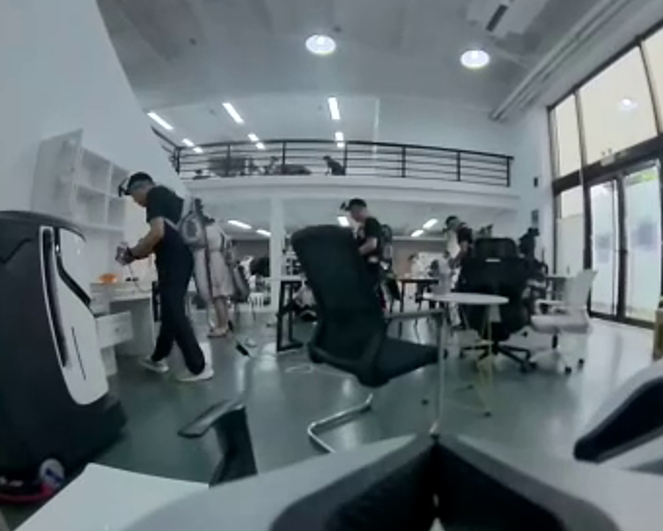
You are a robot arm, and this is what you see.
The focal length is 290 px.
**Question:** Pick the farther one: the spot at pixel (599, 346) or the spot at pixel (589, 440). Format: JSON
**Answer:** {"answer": "spot at pixel (599, 346)"}

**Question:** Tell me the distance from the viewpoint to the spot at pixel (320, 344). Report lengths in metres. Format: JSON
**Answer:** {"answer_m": 1.33}

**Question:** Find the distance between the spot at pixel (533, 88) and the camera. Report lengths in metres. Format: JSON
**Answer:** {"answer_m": 4.34}

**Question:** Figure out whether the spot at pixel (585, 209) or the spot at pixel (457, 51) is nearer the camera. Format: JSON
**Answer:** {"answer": "spot at pixel (585, 209)"}

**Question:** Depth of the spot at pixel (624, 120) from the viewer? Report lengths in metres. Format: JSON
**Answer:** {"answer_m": 2.73}

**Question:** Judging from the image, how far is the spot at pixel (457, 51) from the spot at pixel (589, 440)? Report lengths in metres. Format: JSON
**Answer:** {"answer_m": 6.45}

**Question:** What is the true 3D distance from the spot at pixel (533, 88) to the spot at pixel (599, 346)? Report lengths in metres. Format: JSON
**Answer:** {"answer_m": 4.97}

